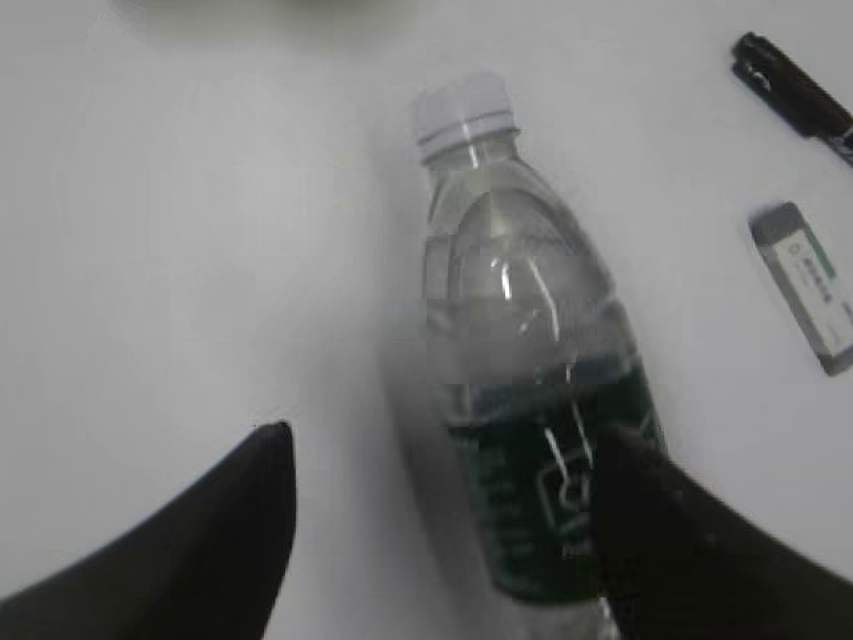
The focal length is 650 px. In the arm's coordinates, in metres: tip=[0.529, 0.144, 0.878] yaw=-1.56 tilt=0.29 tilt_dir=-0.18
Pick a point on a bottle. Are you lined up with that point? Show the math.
Bottle: at (533, 402)
Going straight down, the gripper lands at: (416, 364)
Error right in the picture ≈ 0.030 m
Error up in the picture ≈ -0.002 m
Picture right, in the arm's axes = (cos(yaw), sin(yaw)) = (cos(-1.56), sin(-1.56)) = (0.011, -1.000)
Picture up, in the arm's axes = (-sin(yaw), cos(yaw)) = (1.000, 0.011)
Move = error right * picture right + error up * picture up = 0.030 * (0.011, -1.000) + (-0.002) * (1.000, 0.011) = (-0.002, -0.030) m
Target = tip + move = (0.529, 0.144) + (-0.002, -0.030) = (0.527, 0.114) m
Length of the move = sqrt((-0.002)^2 + (-0.030)^2) = 0.030 m
Lined up (within 0.02 m)? 0.030 >= 0.02, so no
